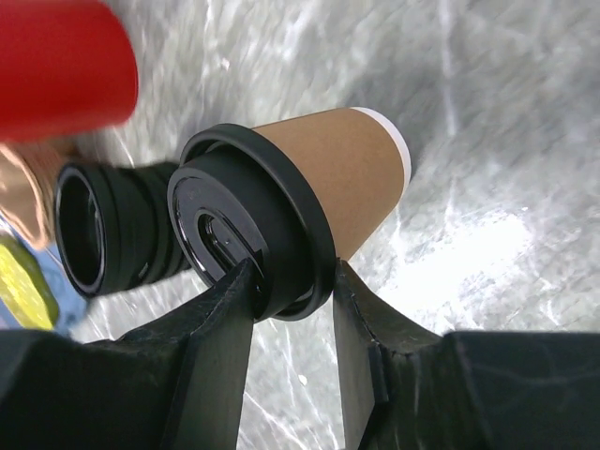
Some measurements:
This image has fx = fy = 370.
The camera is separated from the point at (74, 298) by fifty-two centimetres.
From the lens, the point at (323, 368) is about thirty-one centimetres away.
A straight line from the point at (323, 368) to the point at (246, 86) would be twenty-three centimetres long.
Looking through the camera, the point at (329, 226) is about fourteen centimetres away.
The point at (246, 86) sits twenty-five centimetres from the camera.
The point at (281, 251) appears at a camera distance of twelve centimetres.
